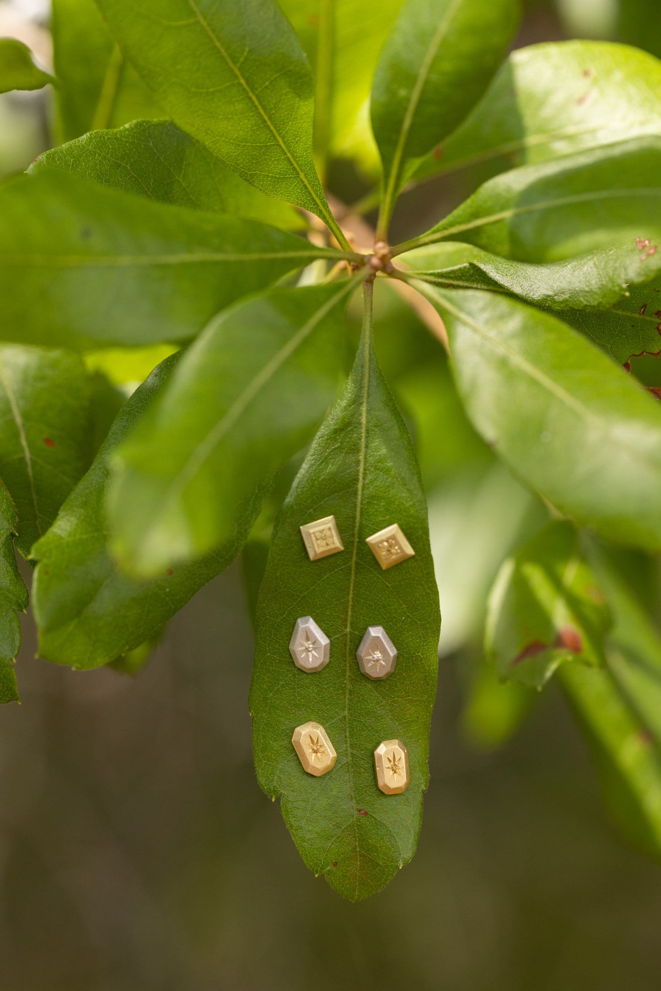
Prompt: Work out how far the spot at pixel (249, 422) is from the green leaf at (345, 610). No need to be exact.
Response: 37 millimetres

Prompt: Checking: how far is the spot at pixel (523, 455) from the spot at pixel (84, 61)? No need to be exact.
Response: 106 millimetres

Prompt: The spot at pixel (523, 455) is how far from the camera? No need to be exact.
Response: 107 millimetres

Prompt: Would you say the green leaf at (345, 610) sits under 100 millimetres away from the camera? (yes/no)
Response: no

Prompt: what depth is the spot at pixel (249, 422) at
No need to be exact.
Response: 104 millimetres

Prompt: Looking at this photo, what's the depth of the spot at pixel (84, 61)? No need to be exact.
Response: 165 millimetres

